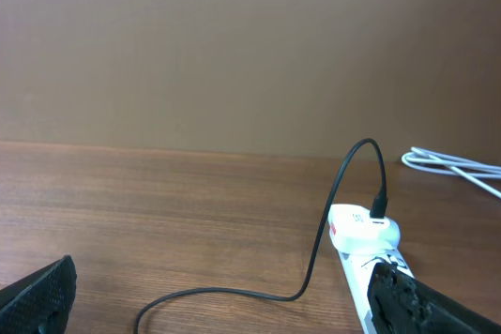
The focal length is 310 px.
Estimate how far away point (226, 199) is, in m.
0.480
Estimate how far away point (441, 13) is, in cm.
50.6
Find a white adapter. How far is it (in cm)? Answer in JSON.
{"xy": [364, 235], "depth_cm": 32.7}
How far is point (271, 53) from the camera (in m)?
0.554
